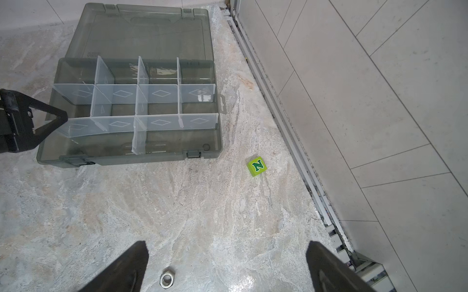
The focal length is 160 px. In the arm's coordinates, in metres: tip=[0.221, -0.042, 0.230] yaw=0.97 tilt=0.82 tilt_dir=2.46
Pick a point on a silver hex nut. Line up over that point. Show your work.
Silver hex nut: at (167, 280)
Going straight down, the gripper lands at: (212, 230)
Gap right in the image ≈ -0.074 m
Gap up in the image ≈ -0.071 m
Image right, in the arm's axes = (cos(yaw), sin(yaw)) = (cos(0.97), sin(0.97)) = (0.565, 0.825)
Image up, in the arm's axes = (-sin(yaw), cos(yaw)) = (-0.825, 0.565)
Move = gap right × image right + gap up × image up = -0.074 × (0.565, 0.825) + (-0.071) × (-0.825, 0.565) = (0.017, -0.101) m
Target = tip + move = (0.221, -0.042) + (0.017, -0.101) = (0.238, -0.143) m
Distance to move = √(0.017² + (-0.101)²) = 0.102 m
Lined up to begin with (within 0.02 m)? 0.102 ≥ 0.02, so no
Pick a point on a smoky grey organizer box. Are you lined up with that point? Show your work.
Smoky grey organizer box: at (126, 105)
Going straight down, the gripper lands at: (212, 230)
Gap right in the image ≈ -0.190 m
Gap up in the image ≈ 0.233 m
Image right, in the arm's axes = (cos(yaw), sin(yaw)) = (cos(0.97), sin(0.97)) = (0.565, 0.825)
Image up, in the arm's axes = (-sin(yaw), cos(yaw)) = (-0.825, 0.565)
Move = gap right × image right + gap up × image up = -0.190 × (0.565, 0.825) + 0.233 × (-0.825, 0.565) = (-0.300, -0.025) m
Target = tip + move = (0.221, -0.042) + (-0.300, -0.025) = (-0.079, -0.067) m
Distance to move = √((-0.300)² + (-0.025)²) = 0.301 m
Lined up (within 0.02 m)? 0.301 ≥ 0.02, so no
